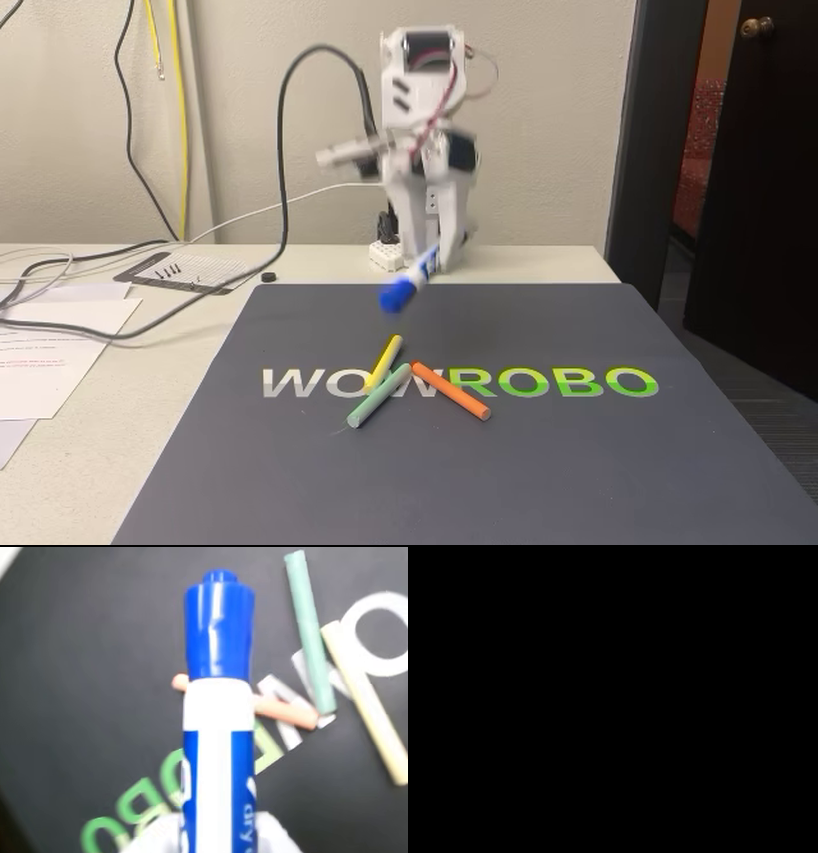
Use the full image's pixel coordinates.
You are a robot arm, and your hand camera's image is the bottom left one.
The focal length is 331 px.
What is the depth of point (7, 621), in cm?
23.7
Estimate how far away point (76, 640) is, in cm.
21.9
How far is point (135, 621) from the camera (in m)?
0.20
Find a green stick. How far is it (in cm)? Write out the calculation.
Pixel: (309, 630)
Edge pixels: (293, 552), (327, 714)
Apparent size = √((327 − 293)² + (714 − 552)²) = 166 px
Physical size ≈ 8.0 cm
Distance from the camera = focal length × physical size / apparent size = 331 × 8.0 / 166 = 16.0 cm
